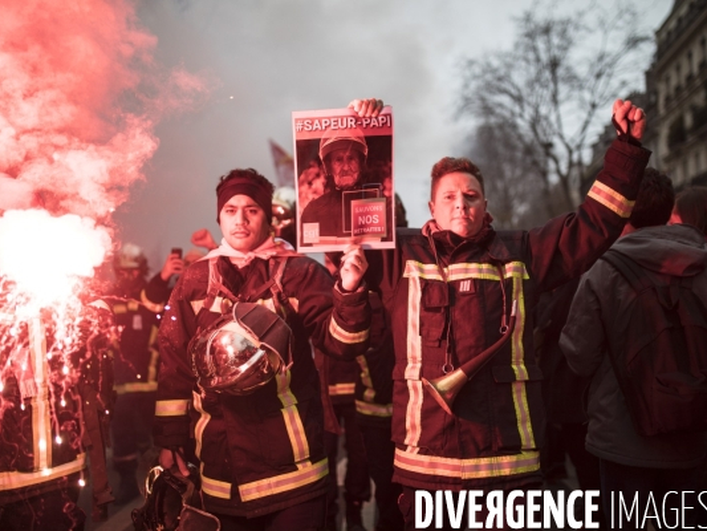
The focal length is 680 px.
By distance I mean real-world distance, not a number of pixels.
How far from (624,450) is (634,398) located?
0.84 ft

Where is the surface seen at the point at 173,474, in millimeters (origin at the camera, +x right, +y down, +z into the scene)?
(-862, 999, 3279)

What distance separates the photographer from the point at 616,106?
3087 mm

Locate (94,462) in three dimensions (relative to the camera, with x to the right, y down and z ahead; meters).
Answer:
(-1.29, 0.98, 3.43)

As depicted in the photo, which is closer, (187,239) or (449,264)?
(449,264)

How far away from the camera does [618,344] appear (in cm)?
333

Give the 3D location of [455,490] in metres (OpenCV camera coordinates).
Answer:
(0.43, 0.94, 2.86)

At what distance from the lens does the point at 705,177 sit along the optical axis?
140ft

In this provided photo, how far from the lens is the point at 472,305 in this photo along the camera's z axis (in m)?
2.99

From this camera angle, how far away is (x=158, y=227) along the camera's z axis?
455 centimetres

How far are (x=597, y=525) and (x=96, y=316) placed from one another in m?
3.43

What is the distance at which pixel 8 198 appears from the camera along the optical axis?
334 centimetres

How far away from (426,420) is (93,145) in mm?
2436

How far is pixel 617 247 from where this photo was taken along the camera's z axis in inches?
137

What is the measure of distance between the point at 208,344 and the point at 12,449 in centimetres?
108

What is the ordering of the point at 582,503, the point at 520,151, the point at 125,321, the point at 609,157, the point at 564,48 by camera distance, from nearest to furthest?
the point at 609,157 → the point at 582,503 → the point at 125,321 → the point at 564,48 → the point at 520,151

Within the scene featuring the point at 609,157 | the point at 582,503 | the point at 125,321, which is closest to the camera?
the point at 609,157

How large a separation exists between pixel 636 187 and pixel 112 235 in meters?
2.71

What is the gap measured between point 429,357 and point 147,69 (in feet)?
8.24

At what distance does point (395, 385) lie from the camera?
3099 millimetres

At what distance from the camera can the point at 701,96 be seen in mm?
45491

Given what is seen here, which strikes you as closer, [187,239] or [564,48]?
[187,239]

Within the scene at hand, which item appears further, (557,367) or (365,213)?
(557,367)
